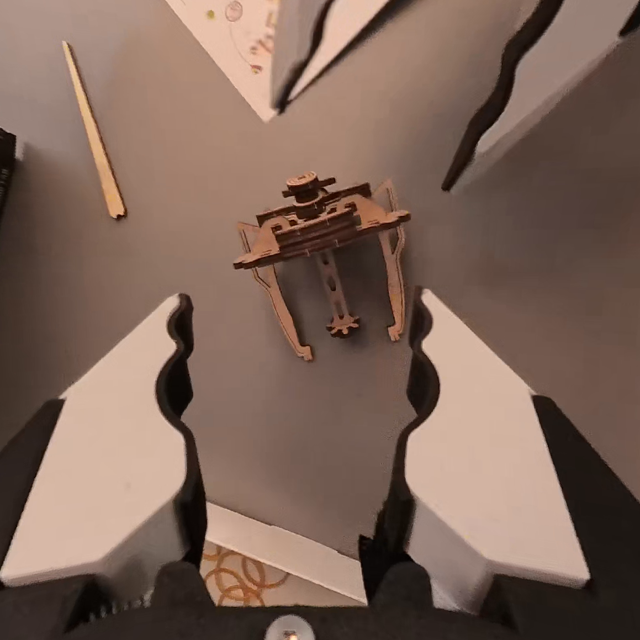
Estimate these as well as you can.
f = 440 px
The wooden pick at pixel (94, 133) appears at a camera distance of 24.9 centimeters.
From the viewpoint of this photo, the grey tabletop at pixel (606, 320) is 21.8 centimeters away.
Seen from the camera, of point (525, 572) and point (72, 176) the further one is point (72, 176).
